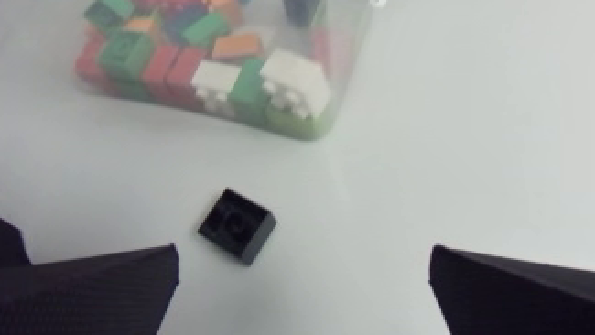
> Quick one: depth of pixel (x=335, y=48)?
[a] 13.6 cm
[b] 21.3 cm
b
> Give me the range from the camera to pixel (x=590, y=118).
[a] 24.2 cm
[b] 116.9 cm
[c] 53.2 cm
a
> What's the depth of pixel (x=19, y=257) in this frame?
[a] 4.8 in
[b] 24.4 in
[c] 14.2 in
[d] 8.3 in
a
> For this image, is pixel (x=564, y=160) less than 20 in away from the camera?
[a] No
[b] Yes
b
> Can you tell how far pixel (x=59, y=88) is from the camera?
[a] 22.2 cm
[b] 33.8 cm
b
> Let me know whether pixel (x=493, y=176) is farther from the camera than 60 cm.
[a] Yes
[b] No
b
